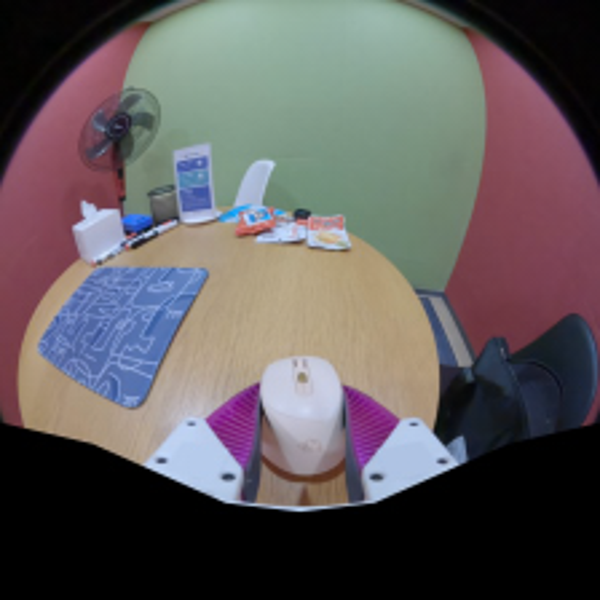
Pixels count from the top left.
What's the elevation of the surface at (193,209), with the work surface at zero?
3.7 centimetres

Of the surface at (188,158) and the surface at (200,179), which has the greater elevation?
The surface at (188,158)

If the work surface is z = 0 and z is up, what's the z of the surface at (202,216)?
1.7 centimetres

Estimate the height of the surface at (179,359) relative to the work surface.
0.0 centimetres

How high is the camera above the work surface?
20.0 centimetres

